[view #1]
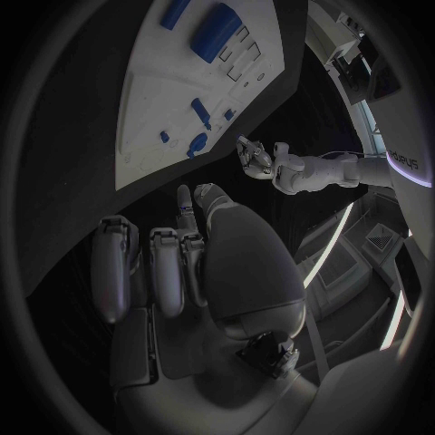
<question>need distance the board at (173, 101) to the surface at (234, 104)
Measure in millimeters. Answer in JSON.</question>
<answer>{"answer_mm": 204}</answer>
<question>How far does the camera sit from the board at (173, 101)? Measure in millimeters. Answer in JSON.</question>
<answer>{"answer_mm": 142}</answer>
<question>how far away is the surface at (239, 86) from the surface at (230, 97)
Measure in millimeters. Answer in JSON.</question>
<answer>{"answer_mm": 33}</answer>
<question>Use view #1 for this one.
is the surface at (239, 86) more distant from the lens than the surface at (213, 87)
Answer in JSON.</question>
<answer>{"answer": true}</answer>
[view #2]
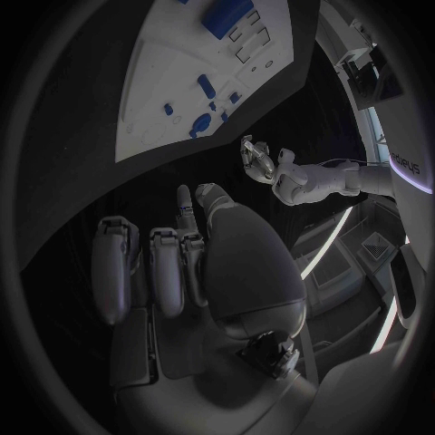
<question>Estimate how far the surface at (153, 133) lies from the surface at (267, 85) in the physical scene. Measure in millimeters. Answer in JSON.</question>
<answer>{"answer_mm": 393}</answer>
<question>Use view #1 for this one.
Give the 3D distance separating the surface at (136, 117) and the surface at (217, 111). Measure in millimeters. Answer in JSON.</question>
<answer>{"answer_mm": 202}</answer>
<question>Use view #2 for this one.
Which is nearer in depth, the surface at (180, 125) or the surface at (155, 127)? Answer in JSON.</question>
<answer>{"answer": "surface at (155, 127)"}</answer>
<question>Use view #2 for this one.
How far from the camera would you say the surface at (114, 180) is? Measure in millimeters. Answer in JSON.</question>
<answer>{"answer_mm": 262}</answer>
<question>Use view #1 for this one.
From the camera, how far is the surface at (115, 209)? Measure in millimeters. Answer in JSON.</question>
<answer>{"answer_mm": 280}</answer>
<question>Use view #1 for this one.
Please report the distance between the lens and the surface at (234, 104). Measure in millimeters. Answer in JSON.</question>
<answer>{"answer_mm": 273}</answer>
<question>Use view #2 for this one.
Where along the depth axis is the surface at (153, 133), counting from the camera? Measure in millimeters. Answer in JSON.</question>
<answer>{"answer_mm": 229}</answer>
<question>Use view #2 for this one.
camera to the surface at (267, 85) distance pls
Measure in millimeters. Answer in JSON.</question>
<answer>{"answer_mm": 307}</answer>
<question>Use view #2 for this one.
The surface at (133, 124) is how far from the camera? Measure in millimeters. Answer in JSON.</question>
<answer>{"answer_mm": 166}</answer>
